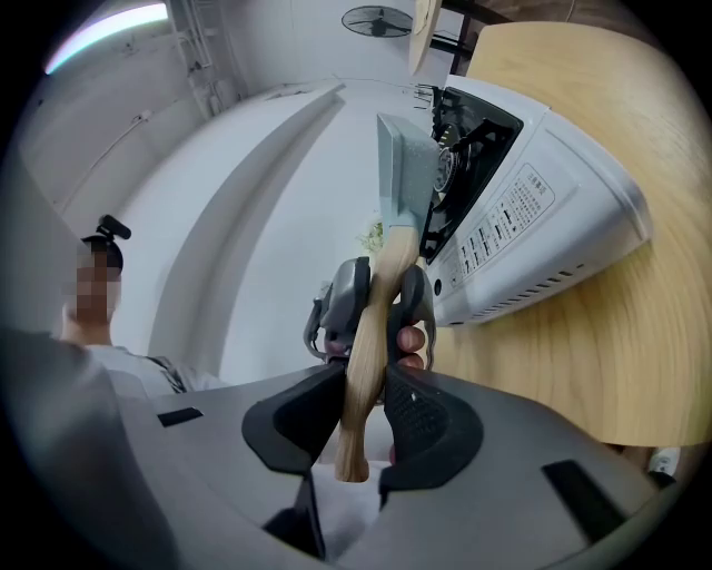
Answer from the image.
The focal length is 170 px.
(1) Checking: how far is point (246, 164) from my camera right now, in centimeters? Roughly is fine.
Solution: I'd estimate 55 centimeters.
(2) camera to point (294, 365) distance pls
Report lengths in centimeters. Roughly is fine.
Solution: Depth: 39 centimeters.
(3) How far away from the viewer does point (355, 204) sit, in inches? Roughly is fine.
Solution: Close to 24 inches.
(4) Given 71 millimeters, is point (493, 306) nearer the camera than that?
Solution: No
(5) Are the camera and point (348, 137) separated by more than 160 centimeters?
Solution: No
